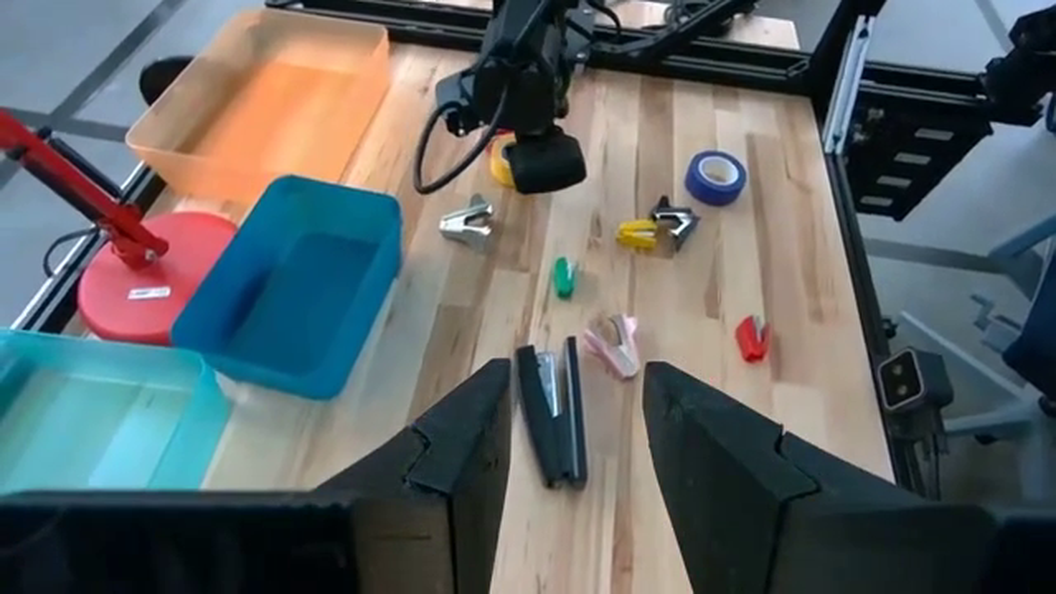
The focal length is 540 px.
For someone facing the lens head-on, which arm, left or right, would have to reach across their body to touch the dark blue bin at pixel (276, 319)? Left.
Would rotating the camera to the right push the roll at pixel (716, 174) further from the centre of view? No.
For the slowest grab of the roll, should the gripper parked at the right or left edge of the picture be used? Left.
